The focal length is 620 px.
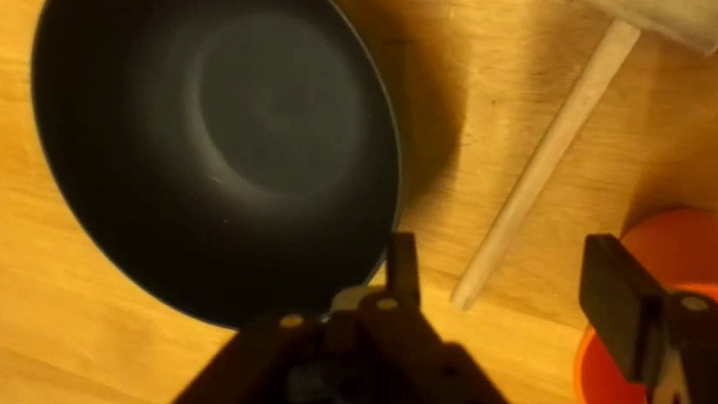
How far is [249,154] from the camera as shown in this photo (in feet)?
1.058

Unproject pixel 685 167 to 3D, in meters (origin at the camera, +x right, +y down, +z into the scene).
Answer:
(0.133, -0.014, 0.247)

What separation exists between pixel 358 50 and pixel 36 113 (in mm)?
146

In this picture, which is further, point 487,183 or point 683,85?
point 487,183

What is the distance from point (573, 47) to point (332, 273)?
14.0 cm

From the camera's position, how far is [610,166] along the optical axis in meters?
0.258

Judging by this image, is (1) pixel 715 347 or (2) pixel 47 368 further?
(2) pixel 47 368

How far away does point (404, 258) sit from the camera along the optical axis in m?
0.148

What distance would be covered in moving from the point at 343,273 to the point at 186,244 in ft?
0.296

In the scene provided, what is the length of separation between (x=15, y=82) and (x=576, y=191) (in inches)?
12.73

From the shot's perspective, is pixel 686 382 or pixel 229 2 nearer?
pixel 686 382

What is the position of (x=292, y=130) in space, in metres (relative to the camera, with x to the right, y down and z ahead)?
(-0.033, -0.036, 0.309)

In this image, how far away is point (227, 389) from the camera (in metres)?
0.099

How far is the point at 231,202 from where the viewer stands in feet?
1.085

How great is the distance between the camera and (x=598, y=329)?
0.510 feet

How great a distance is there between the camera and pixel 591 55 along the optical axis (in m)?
0.244

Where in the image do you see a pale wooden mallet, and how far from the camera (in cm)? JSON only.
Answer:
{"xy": [621, 26], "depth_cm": 22.1}

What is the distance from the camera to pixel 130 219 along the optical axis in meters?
0.310
